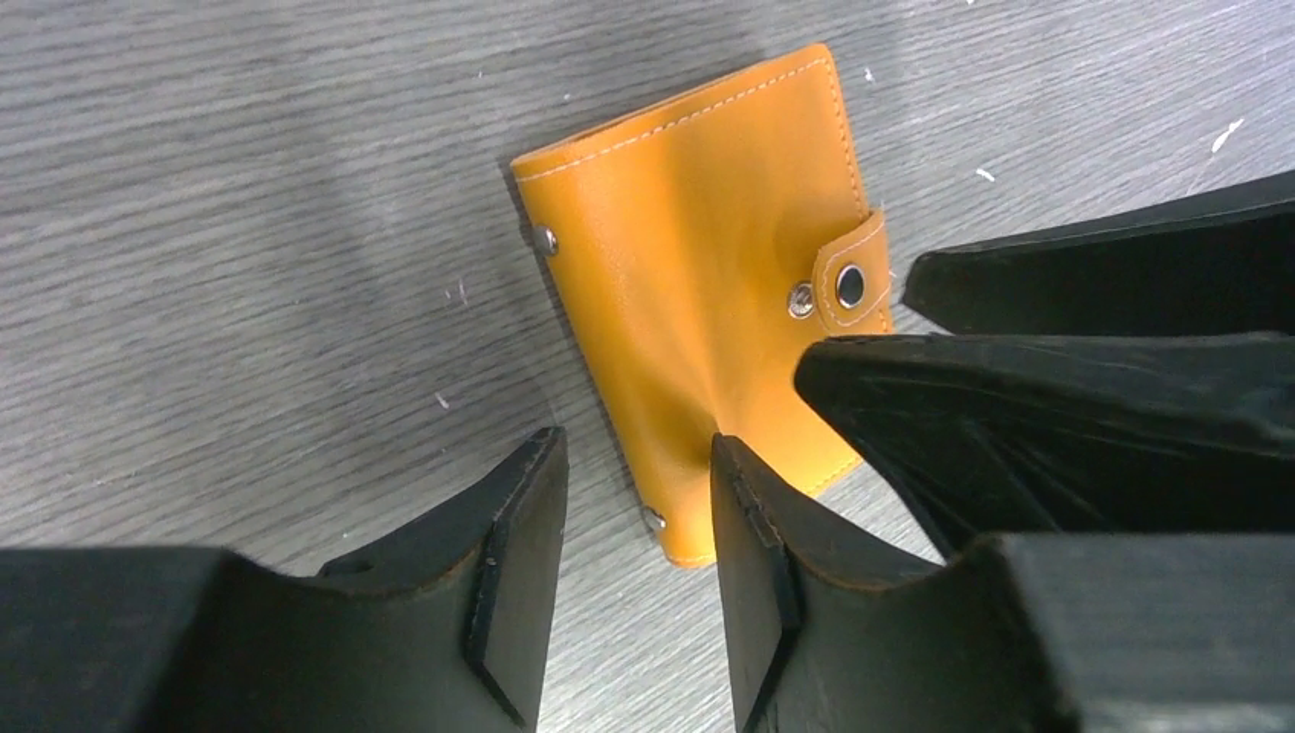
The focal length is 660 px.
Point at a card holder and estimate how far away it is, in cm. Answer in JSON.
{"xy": [712, 232], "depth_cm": 14.0}
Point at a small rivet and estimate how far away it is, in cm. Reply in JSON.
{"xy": [802, 293], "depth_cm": 15.4}
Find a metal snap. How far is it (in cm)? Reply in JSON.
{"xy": [851, 275], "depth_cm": 14.9}
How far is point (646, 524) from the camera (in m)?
0.172
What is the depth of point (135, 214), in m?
0.104
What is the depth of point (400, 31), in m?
0.117
